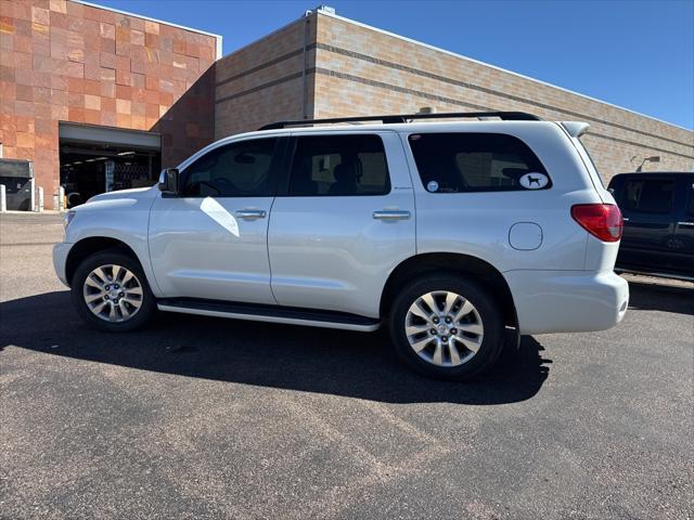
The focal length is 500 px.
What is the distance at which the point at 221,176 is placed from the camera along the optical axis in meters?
4.66

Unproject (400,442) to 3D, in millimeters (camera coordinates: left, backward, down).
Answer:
(-320, -3010, 1089)

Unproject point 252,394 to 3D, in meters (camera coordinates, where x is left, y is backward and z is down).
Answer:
(0.68, -3.61, 0.97)

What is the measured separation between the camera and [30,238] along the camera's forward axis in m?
13.0

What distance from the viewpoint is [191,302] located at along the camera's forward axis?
466 centimetres

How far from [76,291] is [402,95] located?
58.7 feet

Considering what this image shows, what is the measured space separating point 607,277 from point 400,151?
1816 mm

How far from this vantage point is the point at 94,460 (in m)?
2.70

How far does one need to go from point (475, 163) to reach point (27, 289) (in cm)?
630

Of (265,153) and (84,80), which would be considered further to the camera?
(84,80)

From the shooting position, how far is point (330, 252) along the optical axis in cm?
412

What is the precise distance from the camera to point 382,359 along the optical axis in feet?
14.6

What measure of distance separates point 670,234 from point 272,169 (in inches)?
267

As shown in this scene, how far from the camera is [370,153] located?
166 inches

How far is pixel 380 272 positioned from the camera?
4.00 m

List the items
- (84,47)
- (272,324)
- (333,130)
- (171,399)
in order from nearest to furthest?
(171,399) < (333,130) < (272,324) < (84,47)

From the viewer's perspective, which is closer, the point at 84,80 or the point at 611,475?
the point at 611,475

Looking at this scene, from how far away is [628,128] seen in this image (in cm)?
3102

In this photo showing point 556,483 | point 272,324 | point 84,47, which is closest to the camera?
point 556,483

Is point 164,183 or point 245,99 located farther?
point 245,99

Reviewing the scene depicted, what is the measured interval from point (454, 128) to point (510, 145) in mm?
458

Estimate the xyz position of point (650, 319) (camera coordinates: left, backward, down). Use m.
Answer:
(-3.97, -6.61, 0.77)

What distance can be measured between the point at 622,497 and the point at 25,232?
15732mm
